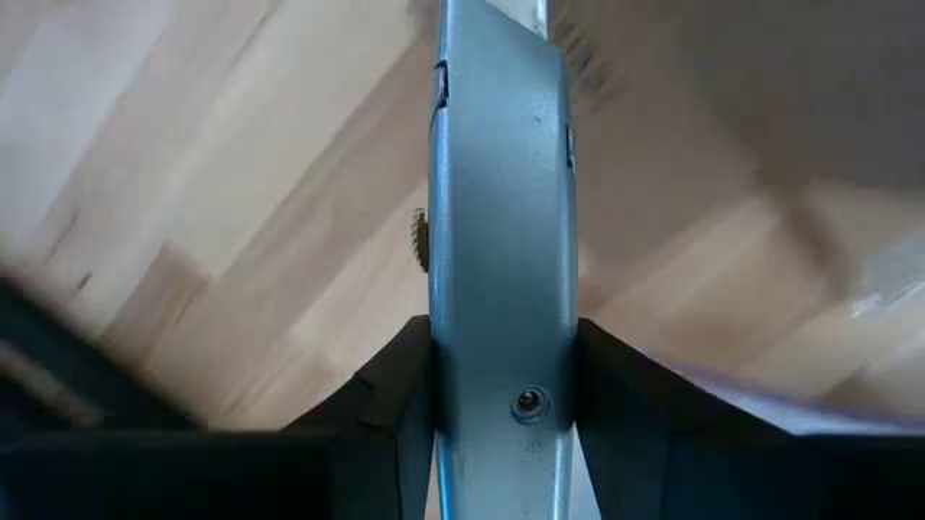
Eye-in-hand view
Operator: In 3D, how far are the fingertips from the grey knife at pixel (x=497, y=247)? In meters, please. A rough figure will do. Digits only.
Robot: 0.03
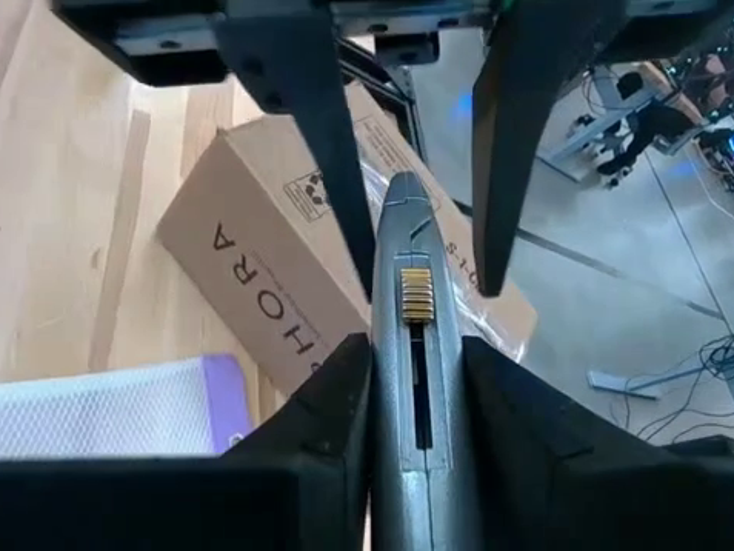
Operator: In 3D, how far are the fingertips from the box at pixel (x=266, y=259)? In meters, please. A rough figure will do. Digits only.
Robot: 0.24
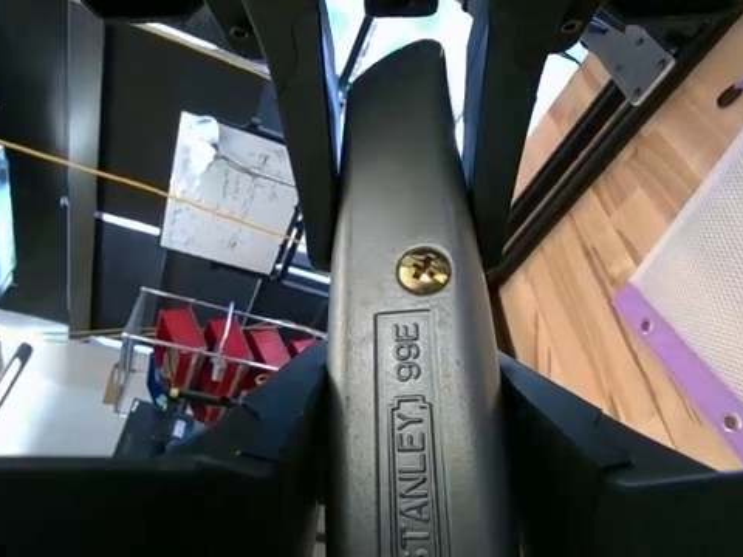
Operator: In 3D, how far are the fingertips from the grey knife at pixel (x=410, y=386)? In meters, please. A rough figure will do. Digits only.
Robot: 0.03
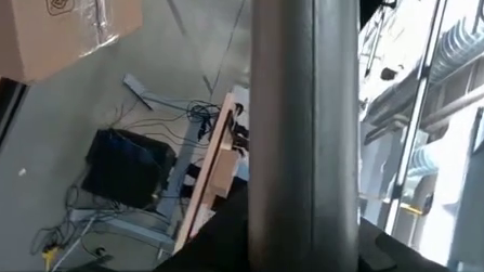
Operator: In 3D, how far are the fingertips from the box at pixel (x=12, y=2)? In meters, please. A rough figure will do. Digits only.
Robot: 0.22
